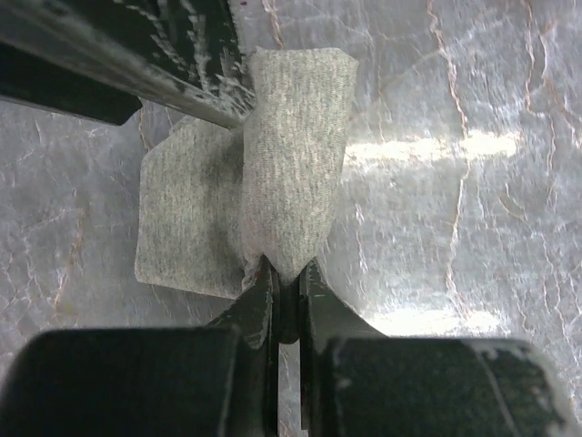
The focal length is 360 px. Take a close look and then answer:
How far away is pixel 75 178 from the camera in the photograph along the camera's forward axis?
16.2cm

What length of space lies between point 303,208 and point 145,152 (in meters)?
0.085

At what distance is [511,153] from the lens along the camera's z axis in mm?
153

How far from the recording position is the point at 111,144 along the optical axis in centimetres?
16.1

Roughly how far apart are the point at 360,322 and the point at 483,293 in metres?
0.098

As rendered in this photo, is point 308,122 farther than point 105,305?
No

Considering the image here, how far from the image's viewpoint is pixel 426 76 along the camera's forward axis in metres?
0.154

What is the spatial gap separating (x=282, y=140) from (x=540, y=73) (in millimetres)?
120

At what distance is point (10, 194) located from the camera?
16.4 cm

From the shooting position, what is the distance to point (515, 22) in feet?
0.497

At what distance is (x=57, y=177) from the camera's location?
163 millimetres

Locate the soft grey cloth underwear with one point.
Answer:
[296, 155]

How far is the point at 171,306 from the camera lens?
0.162 metres

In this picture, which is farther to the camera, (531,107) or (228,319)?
(531,107)

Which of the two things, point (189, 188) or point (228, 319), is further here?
point (189, 188)

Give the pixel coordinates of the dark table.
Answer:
[474,272]

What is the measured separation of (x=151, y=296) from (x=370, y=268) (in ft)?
0.327

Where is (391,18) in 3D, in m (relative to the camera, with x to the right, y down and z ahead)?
(0.041, -0.088, 0.154)

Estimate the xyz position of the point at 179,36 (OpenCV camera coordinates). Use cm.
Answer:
(-2.2, -3.5, 6.8)
